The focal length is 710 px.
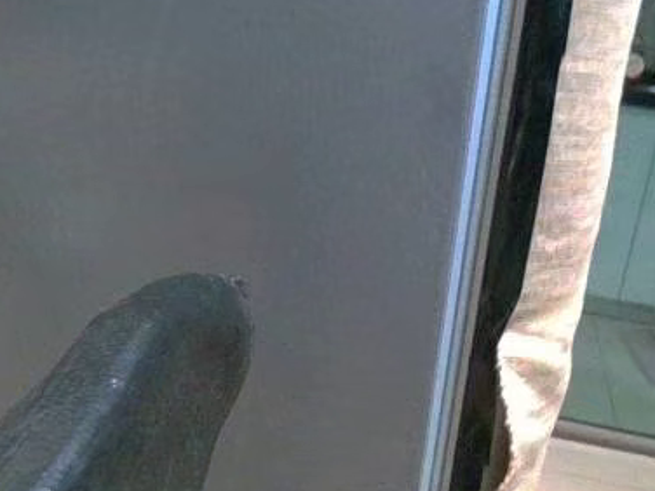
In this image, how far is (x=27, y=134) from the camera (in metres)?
0.227

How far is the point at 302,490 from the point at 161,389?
0.616ft

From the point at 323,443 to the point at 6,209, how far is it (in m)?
0.126

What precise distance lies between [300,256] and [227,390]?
12.4 centimetres

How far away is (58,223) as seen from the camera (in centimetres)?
23.5

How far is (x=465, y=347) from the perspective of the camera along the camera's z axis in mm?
216

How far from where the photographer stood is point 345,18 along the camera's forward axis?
0.190 metres

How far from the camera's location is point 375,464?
236 mm

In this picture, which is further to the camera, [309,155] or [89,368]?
[309,155]

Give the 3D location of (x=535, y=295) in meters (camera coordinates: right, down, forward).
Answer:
(0.063, 0.015, 0.210)

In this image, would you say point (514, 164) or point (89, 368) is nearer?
point (89, 368)

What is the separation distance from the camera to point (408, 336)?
218 mm

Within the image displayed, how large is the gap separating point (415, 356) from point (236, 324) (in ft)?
0.437

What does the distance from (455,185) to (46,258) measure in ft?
0.441

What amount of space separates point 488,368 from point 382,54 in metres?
0.099

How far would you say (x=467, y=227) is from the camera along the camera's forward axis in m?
0.203

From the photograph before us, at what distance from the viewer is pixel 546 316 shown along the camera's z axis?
0.216 m

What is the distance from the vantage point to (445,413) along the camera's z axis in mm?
224

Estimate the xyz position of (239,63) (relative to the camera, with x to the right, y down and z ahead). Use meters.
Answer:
(-0.024, -0.050, 0.201)

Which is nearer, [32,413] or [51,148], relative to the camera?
[32,413]

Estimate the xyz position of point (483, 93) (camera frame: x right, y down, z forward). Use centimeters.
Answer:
(4.2, -4.1, 18.8)
